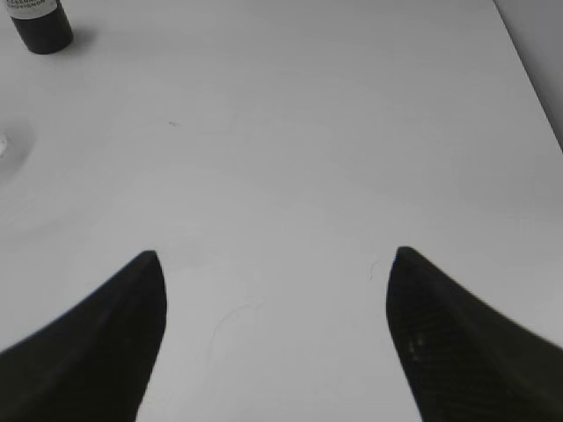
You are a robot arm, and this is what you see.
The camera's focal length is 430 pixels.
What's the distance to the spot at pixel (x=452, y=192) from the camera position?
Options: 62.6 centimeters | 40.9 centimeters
40.9 centimeters
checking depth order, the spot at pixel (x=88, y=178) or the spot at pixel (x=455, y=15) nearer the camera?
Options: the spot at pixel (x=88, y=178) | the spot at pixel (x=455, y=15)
the spot at pixel (x=88, y=178)
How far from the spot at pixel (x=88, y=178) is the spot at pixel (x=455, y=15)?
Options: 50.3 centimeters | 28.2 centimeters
50.3 centimeters
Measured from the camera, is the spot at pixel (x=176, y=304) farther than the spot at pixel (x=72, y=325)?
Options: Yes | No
Yes
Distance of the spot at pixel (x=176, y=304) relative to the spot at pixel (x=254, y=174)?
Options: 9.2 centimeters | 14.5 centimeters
14.5 centimeters
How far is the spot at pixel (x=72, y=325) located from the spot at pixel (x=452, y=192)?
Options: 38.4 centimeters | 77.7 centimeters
38.4 centimeters
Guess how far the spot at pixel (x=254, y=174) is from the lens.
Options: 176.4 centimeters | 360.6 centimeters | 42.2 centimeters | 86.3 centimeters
42.2 centimeters
